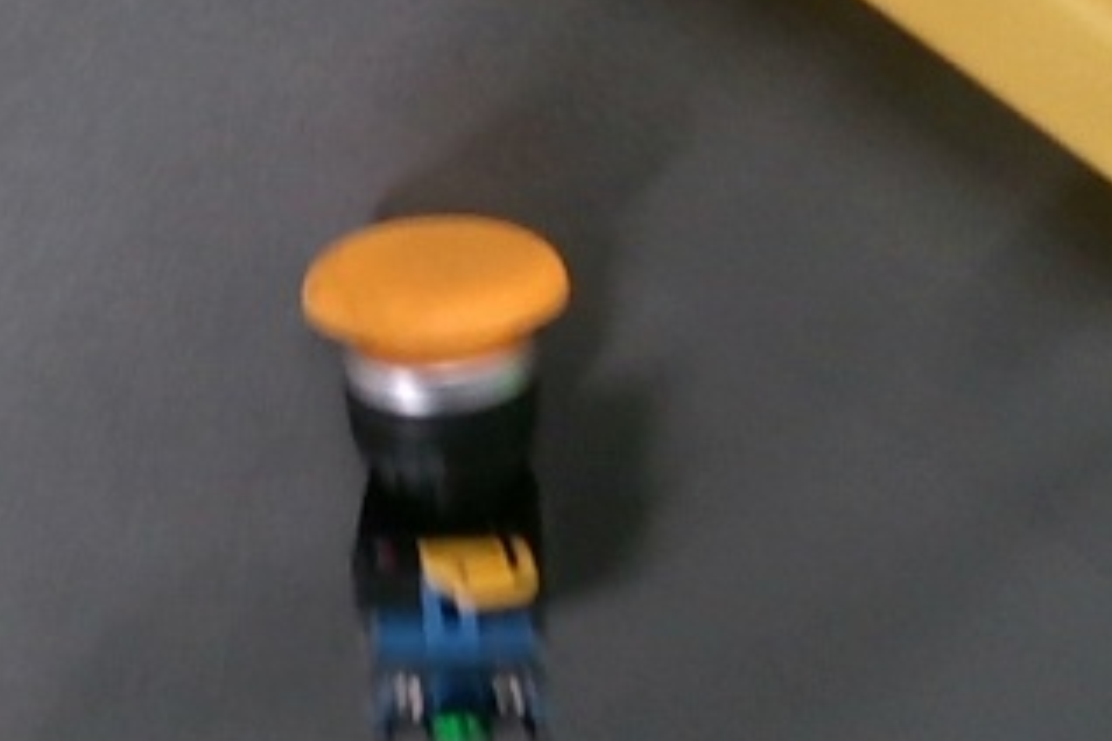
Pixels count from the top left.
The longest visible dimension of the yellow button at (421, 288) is 4 cm.
